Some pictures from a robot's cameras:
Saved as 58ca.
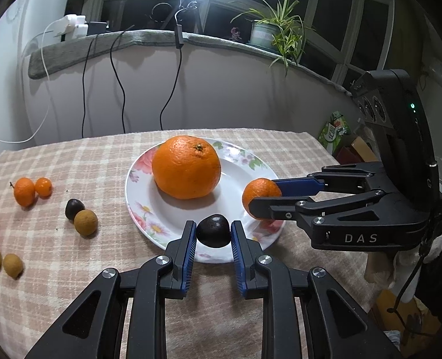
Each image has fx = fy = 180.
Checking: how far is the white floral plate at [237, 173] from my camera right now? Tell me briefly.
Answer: It's about 0.238 meters away.
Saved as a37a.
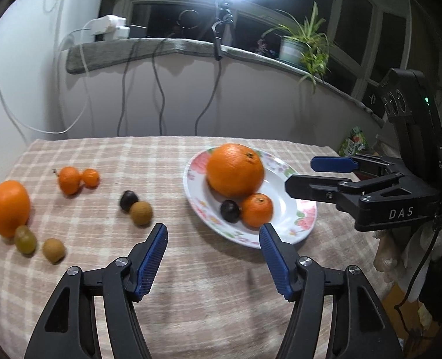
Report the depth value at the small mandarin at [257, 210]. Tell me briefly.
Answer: Roughly 0.186 meters.
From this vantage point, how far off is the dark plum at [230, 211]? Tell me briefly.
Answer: 0.194 meters, roughly.
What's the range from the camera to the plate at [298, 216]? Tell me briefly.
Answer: Approximately 0.209 meters.
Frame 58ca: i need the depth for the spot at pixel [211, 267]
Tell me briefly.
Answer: Depth: 0.148 meters.
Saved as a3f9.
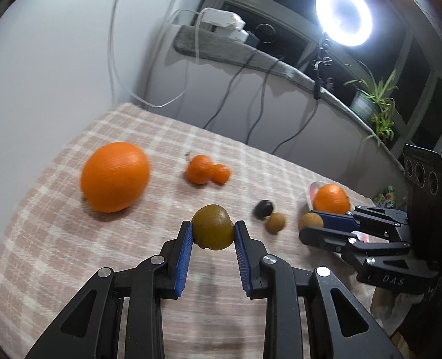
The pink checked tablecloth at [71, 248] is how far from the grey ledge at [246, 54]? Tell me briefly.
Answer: Somewhere around 0.505 meters.
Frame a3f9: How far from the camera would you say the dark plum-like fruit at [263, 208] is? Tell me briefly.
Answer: Roughly 0.221 meters.
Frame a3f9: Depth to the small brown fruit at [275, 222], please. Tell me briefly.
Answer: Close to 0.210 meters.
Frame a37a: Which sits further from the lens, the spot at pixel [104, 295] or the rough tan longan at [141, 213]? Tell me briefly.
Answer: That's the rough tan longan at [141, 213].
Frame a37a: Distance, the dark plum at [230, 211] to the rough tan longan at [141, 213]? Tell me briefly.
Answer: About 0.095 meters.
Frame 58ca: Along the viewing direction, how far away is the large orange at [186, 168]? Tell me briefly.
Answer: That's 0.162 meters.
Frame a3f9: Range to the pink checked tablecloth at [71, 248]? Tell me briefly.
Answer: About 0.107 meters.
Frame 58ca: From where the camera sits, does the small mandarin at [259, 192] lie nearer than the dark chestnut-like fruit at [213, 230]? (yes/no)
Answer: No.
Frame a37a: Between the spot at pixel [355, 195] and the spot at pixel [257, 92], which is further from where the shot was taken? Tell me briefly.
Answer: The spot at pixel [257, 92] is the more distant one.
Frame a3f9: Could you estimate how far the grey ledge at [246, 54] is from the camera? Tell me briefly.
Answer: Approximately 0.372 meters.
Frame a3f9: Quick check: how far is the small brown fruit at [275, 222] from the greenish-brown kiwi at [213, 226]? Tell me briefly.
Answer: I get 0.122 meters.
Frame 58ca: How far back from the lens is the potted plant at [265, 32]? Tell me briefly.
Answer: Approximately 0.422 meters.
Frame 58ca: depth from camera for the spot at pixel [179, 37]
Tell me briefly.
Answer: 0.302 meters.
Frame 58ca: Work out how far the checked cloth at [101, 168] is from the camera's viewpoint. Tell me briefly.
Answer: 0.207 meters or so.
